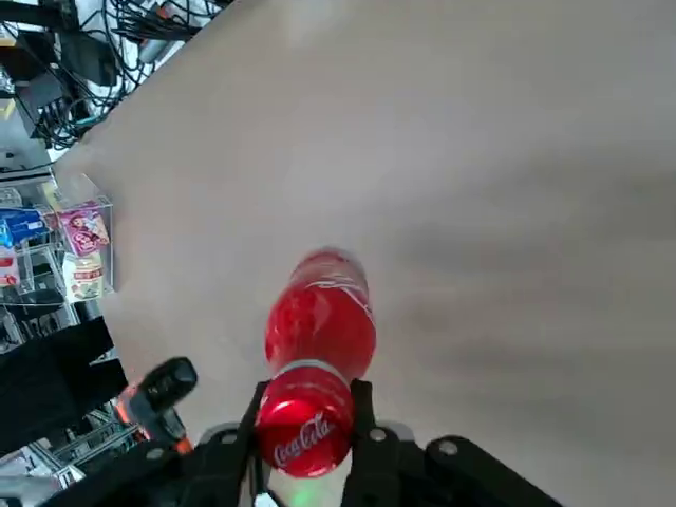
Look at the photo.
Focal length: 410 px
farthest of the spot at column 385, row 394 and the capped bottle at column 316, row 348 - The spot at column 385, row 394
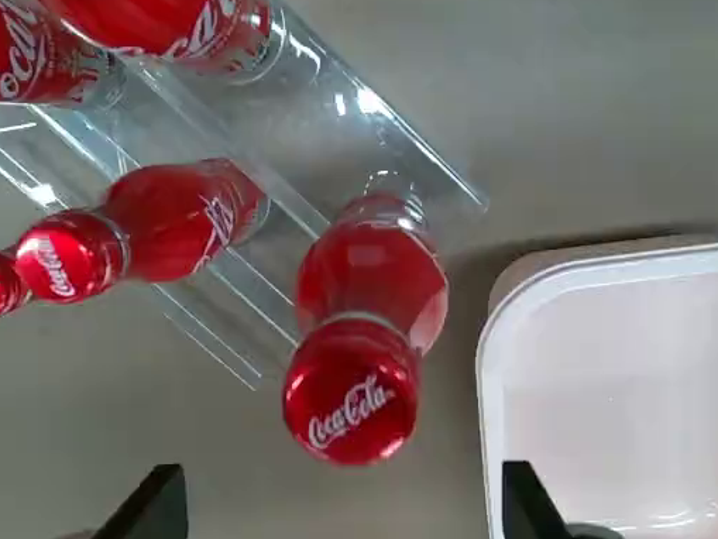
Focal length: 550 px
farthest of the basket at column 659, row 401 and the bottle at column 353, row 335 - The basket
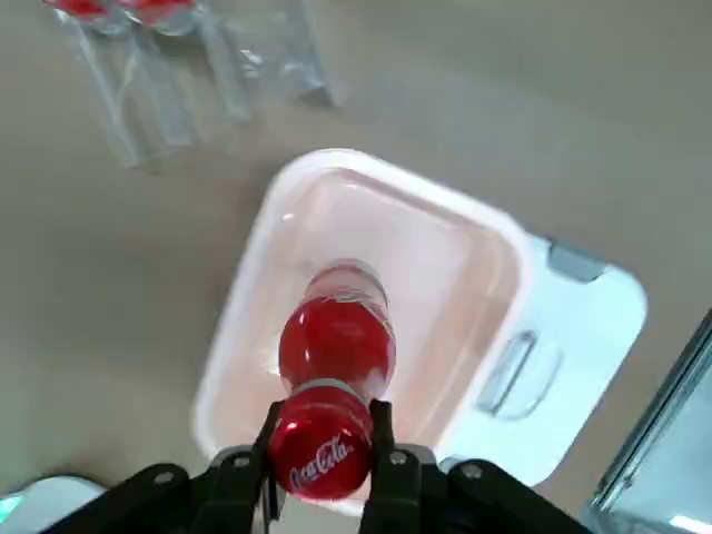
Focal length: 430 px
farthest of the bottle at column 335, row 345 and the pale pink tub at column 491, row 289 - The pale pink tub
